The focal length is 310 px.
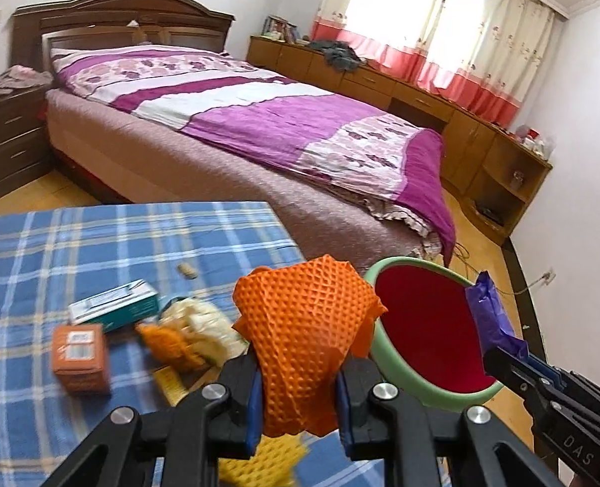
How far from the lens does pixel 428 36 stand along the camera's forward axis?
2.435m

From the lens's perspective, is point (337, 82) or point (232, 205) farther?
point (337, 82)

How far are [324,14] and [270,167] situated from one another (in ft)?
9.873

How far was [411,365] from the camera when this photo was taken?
52.9cm

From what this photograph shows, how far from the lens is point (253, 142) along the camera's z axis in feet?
2.927

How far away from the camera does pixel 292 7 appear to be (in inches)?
113.50

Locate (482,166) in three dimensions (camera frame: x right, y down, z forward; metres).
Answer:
(1.591, -0.691, 2.306)

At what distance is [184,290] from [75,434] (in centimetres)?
20.0

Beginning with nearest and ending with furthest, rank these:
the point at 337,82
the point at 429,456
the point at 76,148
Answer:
1. the point at 429,456
2. the point at 76,148
3. the point at 337,82

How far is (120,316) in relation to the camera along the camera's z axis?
9.52 inches

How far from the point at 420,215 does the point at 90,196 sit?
141.1 cm

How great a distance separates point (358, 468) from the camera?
21.6 cm

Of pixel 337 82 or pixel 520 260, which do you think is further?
pixel 337 82

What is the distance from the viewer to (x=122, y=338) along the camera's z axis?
0.830 ft

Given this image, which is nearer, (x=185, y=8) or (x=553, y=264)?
(x=553, y=264)

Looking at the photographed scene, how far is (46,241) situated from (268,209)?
354 millimetres

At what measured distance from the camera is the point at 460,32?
2295 millimetres

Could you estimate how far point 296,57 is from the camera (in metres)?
2.861

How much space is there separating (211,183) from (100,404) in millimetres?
736

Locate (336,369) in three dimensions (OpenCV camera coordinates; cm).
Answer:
(1.1, 3.9, 9.0)

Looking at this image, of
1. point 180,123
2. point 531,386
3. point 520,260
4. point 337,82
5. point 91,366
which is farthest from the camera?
point 337,82

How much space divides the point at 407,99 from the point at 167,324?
10.038 feet

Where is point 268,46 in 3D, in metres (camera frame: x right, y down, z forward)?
(-0.358, -2.198, 2.909)
